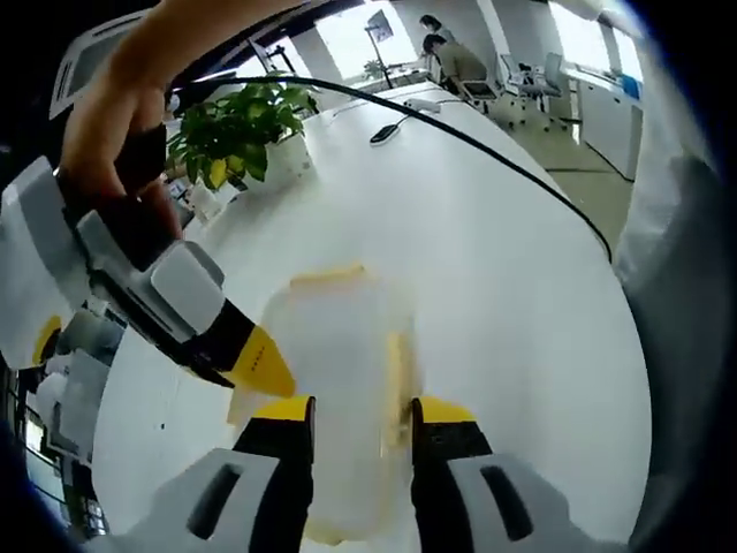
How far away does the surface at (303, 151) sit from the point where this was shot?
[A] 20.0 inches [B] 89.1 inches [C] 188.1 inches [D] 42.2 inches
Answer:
A
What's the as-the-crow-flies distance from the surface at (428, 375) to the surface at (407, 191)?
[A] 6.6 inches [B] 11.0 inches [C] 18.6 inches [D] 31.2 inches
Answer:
B
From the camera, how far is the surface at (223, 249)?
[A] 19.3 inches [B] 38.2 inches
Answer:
A
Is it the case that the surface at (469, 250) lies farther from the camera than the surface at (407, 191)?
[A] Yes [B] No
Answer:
B
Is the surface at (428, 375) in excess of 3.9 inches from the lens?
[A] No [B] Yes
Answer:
B
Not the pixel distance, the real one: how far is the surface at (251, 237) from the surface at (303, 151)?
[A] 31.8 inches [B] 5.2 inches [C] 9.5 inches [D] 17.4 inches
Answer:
C
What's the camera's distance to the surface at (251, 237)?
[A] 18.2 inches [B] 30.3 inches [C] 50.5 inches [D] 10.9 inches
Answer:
A
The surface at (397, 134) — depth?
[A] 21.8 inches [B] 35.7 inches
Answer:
A
